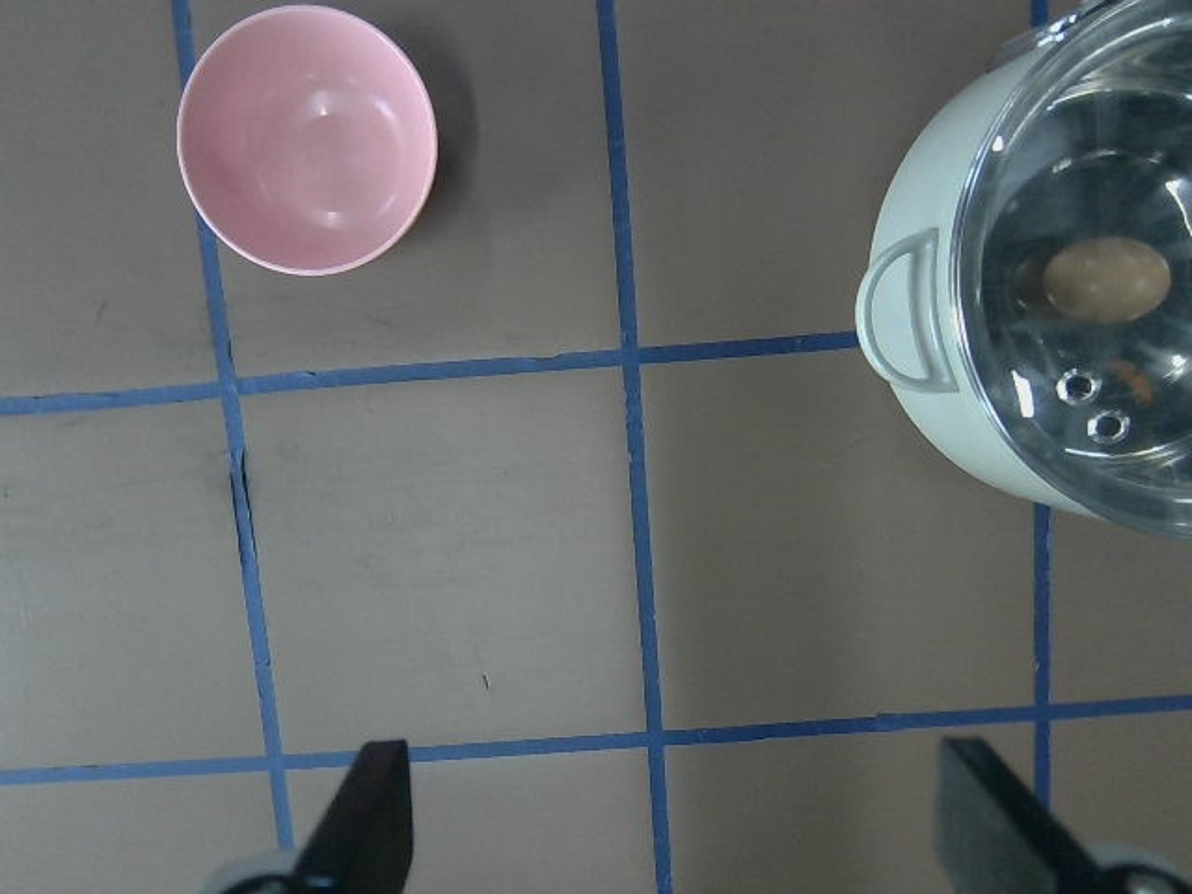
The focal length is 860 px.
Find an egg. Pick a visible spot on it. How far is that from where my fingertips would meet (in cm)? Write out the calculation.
Where the fingertips would meet: pixel (667, 759), depth ≈ 16.0 cm
Egg: pixel (1107, 278), depth ≈ 42.5 cm
Forward = object depth - fingertip depth = 42.5 - 16.0 = 26.5 cm
Right of the fingertips ≈ 23.7 cm
Down from the fingertips ≈ -14.1 cm
Straight-line distance = √(forward² + right² + down²) = √(26.5² + 23.7² + (-14.1)²) = 38.2 cm
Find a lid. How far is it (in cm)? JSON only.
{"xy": [1073, 222], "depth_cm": 45.5}
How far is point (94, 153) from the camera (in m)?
0.496
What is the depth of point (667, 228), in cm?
49.7
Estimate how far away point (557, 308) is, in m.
0.504
